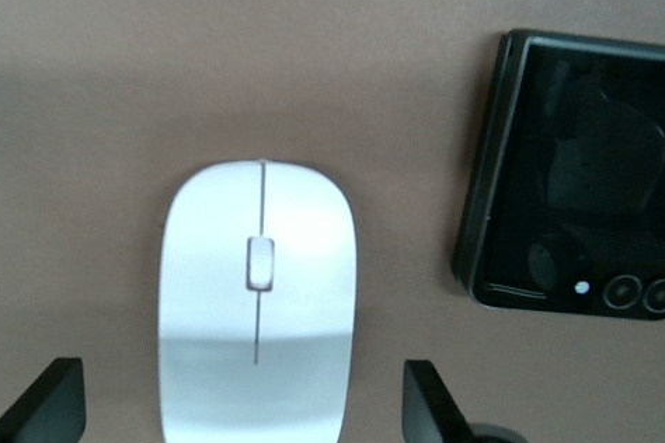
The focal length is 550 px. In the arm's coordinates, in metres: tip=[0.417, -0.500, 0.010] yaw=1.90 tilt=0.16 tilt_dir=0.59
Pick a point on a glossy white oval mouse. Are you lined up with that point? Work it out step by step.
Glossy white oval mouse: at (257, 313)
Spot straight below the gripper: (243, 393)
Gap right in the image ≈ 0.005 m
Gap up in the image ≈ 0.029 m
Image right, in the arm's axes = (cos(yaw), sin(yaw)) = (cos(1.90), sin(1.90)) = (-0.323, 0.946)
Image up, in the arm's axes = (-sin(yaw), cos(yaw)) = (-0.946, -0.323)
Move = gap right × image right + gap up × image up = 0.005 × (-0.323, 0.946) + 0.029 × (-0.946, -0.323) = (-0.029, -0.005) m
Target = tip + move = (0.417, -0.500) + (-0.029, -0.005) = (0.388, -0.505) m
Length of the move = √((-0.029)² + (-0.005)²) = 0.029 m
Lined up (within 0.02 m)? 0.029 ≥ 0.02, so no
